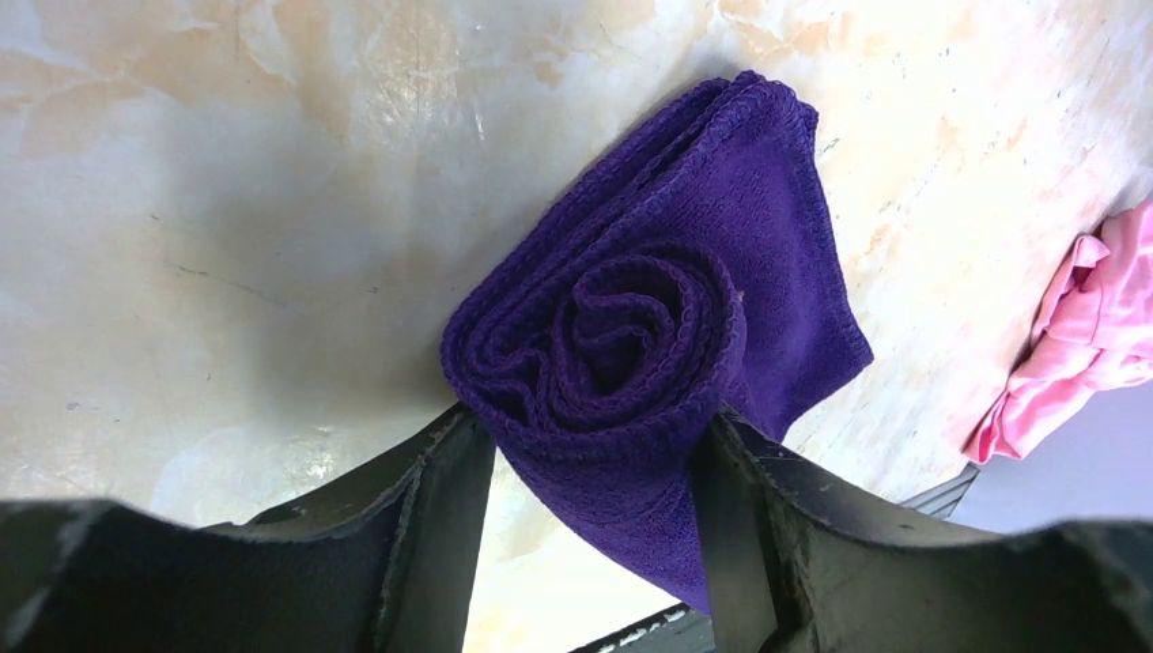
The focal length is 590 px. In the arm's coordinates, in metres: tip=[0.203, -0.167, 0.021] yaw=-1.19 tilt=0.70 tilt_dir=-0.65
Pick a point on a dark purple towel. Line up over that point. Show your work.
Dark purple towel: pixel (638, 312)
Going straight down, the gripper lands at: (586, 402)
Gap right in the picture ~ 0.006 m
Gap up in the picture ~ 0.030 m
Picture right, in the arm's axes = (cos(yaw), sin(yaw)) = (cos(-1.19), sin(-1.19)) = (0.372, -0.928)
Picture up, in the arm's axes = (-sin(yaw), cos(yaw)) = (0.928, 0.372)
Move = gap right * picture right + gap up * picture up = 0.006 * (0.372, -0.928) + 0.030 * (0.928, 0.372) = (0.030, 0.006) m
New position = tip + move = (0.203, -0.167) + (0.030, 0.006) = (0.233, -0.161) m
Distance to move = sqrt(0.030**2 + 0.006**2) = 0.031 m
Lined up already (within 0.02 m)? 0.031 >= 0.02, so no
